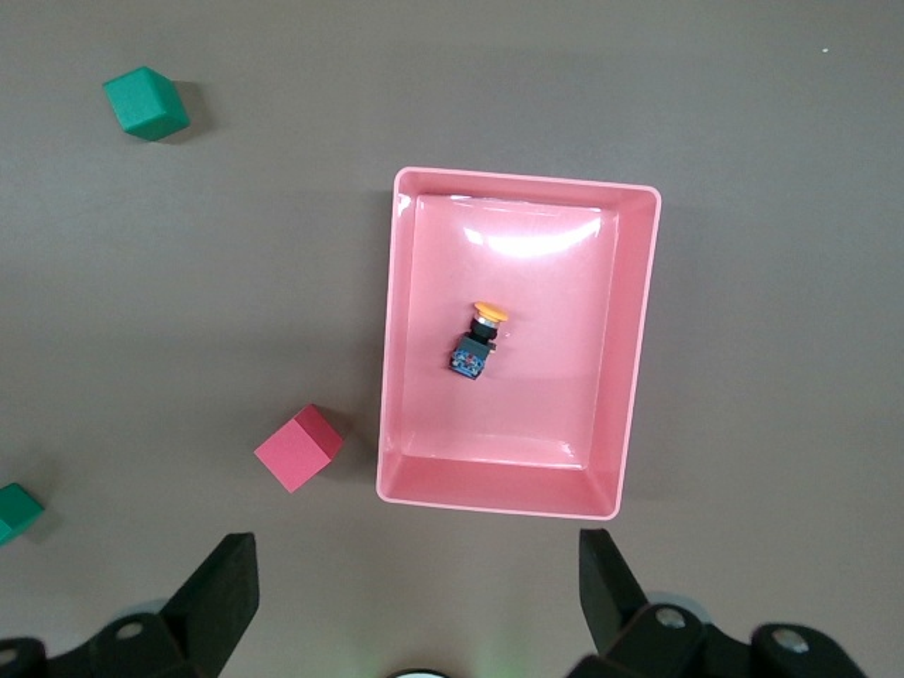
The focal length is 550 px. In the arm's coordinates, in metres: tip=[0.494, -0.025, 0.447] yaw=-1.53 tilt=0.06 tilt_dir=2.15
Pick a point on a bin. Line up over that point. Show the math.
Bin: at (526, 180)
Going straight down, the gripper lands at: (462, 338)
Error right in the image: about 0.059 m
Error up in the image: about 0.153 m
Image right, in the arm's axes = (cos(yaw), sin(yaw)) = (cos(-1.53), sin(-1.53)) = (0.041, -0.999)
Image up, in the arm's axes = (-sin(yaw), cos(yaw)) = (0.999, 0.041)
Move = error right * image right + error up * image up = 0.059 * (0.041, -0.999) + 0.153 * (0.999, 0.041) = (0.155, -0.053) m
Goal = tip + move = (0.494, -0.025) + (0.155, -0.053) = (0.649, -0.078) m
Distance to move = sqrt(0.155^2 + (-0.053)^2) = 0.164 m
Lined up to begin with (within 0.02 m)? 0.164 >= 0.02, so no
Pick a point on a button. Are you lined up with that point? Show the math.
Button: at (478, 346)
Going straight down, the gripper lands at: (462, 338)
Error right in the image: about 0.017 m
Error up in the image: about -0.009 m
Image right, in the arm's axes = (cos(yaw), sin(yaw)) = (cos(-1.53), sin(-1.53)) = (0.041, -0.999)
Image up, in the arm's axes = (-sin(yaw), cos(yaw)) = (0.999, 0.041)
Move = error right * image right + error up * image up = 0.017 * (0.041, -0.999) + (-0.009) * (0.999, 0.041) = (-0.008, -0.017) m
Goal = tip + move = (0.494, -0.025) + (-0.008, -0.017) = (0.486, -0.042) m
Distance to move = sqrt((-0.008)^2 + (-0.017)^2) = 0.019 m
Lined up (within 0.02 m)? 0.019 < 0.02, so yes
